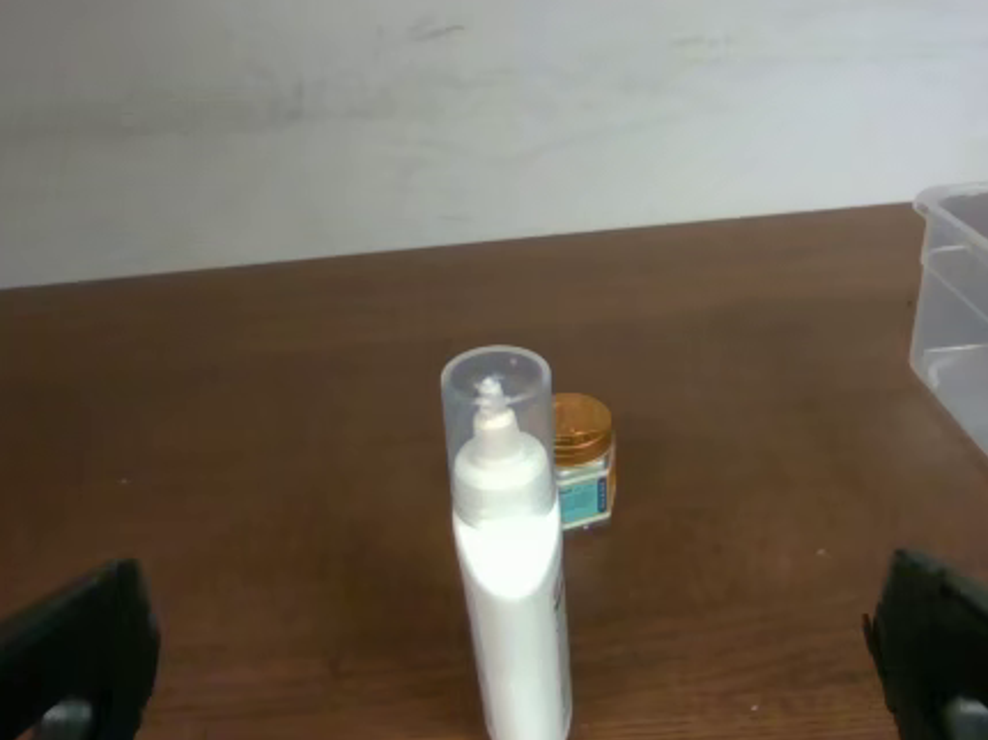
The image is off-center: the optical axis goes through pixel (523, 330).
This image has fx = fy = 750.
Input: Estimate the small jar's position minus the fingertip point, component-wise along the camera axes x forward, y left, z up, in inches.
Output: 8.8, -1.1, -0.1
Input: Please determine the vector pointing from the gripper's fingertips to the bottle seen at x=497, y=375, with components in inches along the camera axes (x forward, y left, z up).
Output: 3.8, 0.2, 0.9
